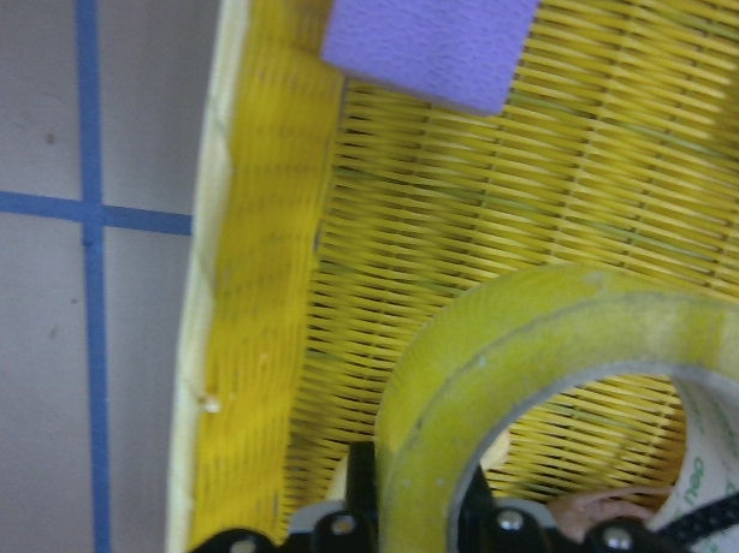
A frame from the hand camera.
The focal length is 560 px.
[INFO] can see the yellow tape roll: Yes
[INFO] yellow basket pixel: (x=256, y=290)
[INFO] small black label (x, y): No small black label in view
